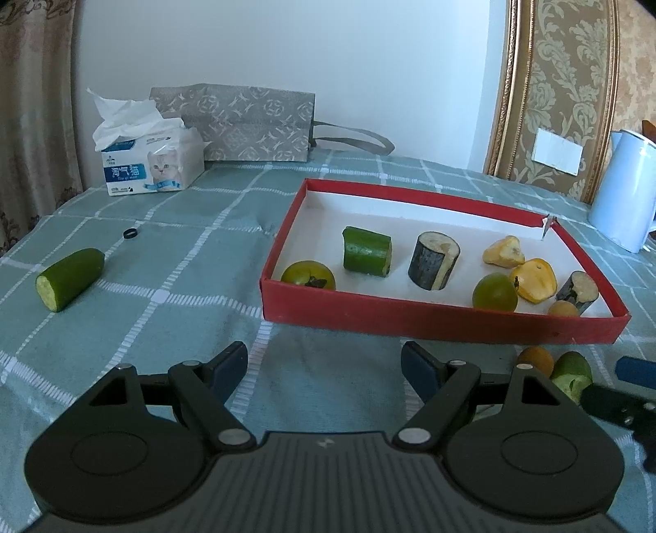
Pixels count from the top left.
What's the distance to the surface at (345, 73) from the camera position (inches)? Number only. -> 25.3
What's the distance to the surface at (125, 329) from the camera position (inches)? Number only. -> 7.0
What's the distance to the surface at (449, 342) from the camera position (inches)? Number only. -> 7.6
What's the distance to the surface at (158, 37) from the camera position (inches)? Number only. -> 22.6
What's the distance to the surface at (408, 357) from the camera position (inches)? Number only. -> 5.0
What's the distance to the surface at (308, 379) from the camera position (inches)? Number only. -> 6.5
